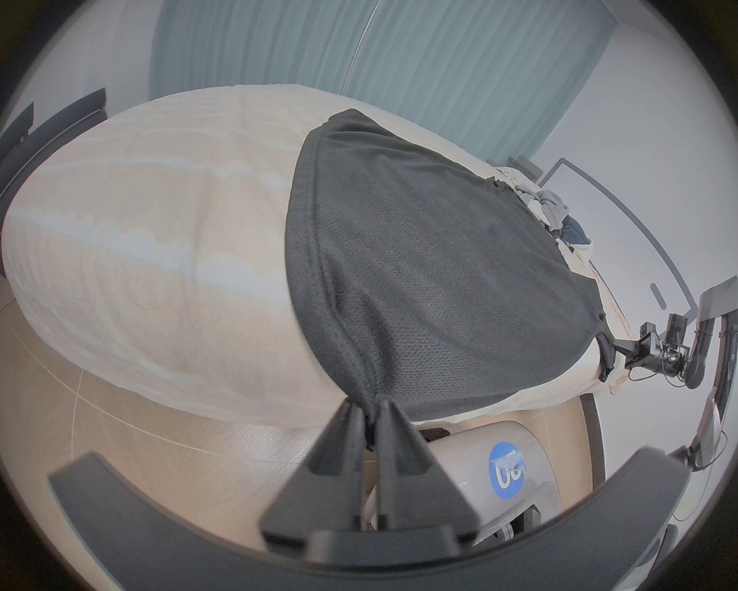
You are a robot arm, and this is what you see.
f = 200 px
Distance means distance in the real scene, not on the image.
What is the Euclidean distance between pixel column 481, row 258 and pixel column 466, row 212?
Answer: Best guess: 7.3 cm.
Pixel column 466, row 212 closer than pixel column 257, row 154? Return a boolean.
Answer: False
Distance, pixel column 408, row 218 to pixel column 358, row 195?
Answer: That's roughly 4.4 cm.
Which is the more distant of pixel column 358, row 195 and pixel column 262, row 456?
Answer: pixel column 262, row 456
